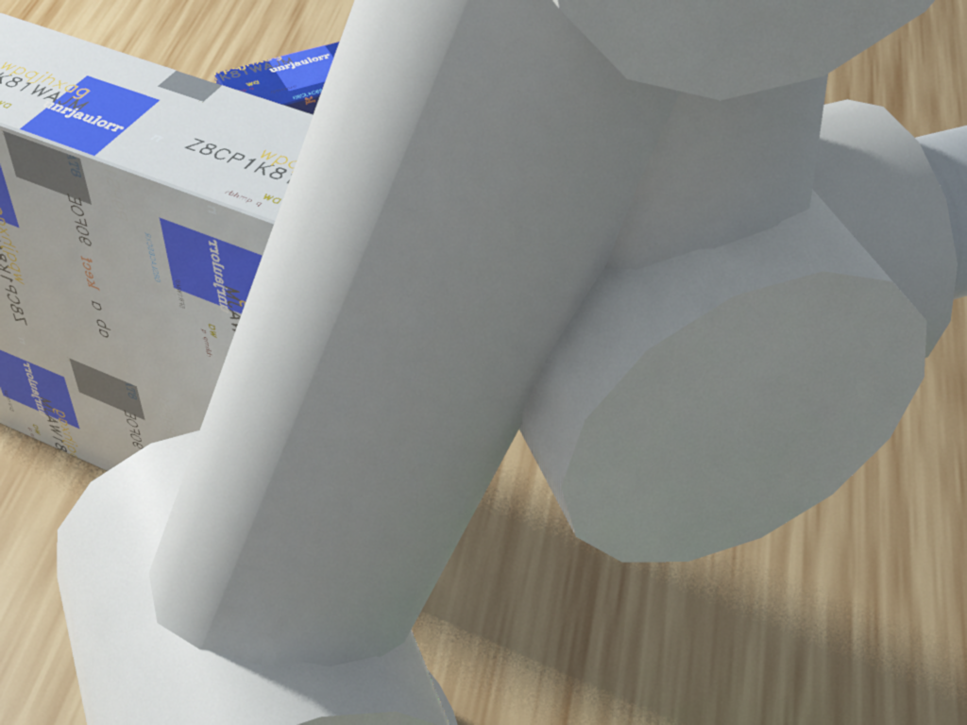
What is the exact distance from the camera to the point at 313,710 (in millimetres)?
369

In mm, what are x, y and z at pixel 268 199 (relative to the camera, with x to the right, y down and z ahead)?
(-71, -54, 459)

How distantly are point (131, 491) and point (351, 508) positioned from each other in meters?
0.111

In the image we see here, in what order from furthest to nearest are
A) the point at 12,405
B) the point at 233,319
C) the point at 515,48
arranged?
the point at 12,405 → the point at 233,319 → the point at 515,48

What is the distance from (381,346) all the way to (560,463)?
0.054m

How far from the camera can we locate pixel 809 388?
347 millimetres

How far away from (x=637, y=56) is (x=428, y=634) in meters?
0.353

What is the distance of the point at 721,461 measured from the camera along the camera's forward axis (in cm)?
35.5

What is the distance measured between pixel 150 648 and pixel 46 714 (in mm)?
171

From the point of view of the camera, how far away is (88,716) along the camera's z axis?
1.368 feet

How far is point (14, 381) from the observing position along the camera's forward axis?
605 mm

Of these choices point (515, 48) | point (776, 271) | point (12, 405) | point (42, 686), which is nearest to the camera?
point (515, 48)

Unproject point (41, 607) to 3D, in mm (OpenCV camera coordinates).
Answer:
(-180, 100, 569)

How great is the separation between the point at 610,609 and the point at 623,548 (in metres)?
0.210

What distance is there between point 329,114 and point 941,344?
0.453 meters

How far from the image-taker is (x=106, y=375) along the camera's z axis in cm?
56.4

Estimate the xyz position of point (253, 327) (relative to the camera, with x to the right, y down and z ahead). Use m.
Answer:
(-0.056, -0.009, 0.342)

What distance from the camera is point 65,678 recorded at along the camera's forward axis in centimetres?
54.6

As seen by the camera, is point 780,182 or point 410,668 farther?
point 410,668

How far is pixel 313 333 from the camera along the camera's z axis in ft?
1.057

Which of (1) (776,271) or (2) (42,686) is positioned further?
(2) (42,686)

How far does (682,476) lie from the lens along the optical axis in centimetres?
35.3
